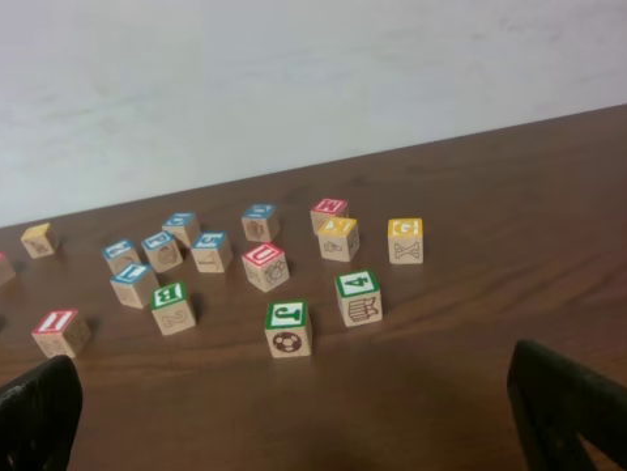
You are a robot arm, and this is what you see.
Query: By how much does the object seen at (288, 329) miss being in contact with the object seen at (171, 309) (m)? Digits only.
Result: 0.076
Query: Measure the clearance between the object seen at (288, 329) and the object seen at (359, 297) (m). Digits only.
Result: 0.024
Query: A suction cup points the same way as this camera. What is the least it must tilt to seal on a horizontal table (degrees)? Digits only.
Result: 58
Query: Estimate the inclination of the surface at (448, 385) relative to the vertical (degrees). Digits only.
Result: 90
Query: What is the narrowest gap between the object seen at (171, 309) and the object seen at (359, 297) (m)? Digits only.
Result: 0.124
